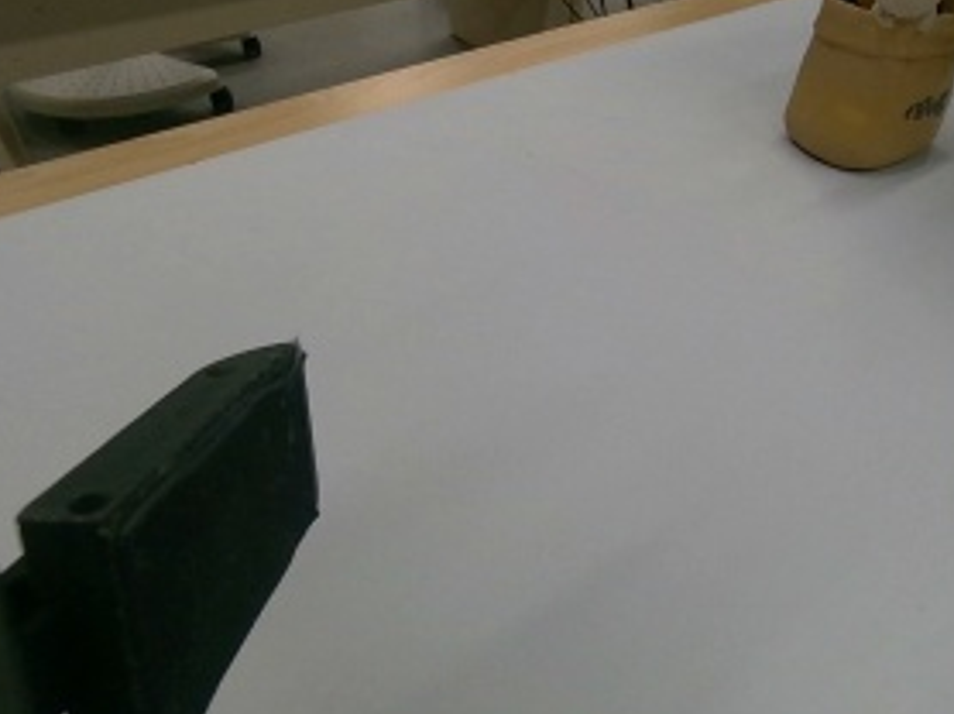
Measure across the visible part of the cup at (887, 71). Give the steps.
Physical span ≈ 7.3 cm
Endpoints: (810, 47), (951, 92)
Span in pixels = √((951 - 810)² + (92 - 47)²) = 148 px
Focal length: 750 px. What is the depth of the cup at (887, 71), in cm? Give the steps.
Depth = focal length · physical span / span in pixels = 750 · 7.3 / 148 = 37.0 cm
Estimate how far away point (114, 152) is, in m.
0.45
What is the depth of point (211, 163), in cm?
39.4
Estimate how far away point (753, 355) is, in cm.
28.2
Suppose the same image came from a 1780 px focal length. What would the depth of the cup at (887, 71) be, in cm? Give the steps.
Depth = focal length · physical span / span in pixels = 1780 · 7.3 / 148 = 87.8 cm
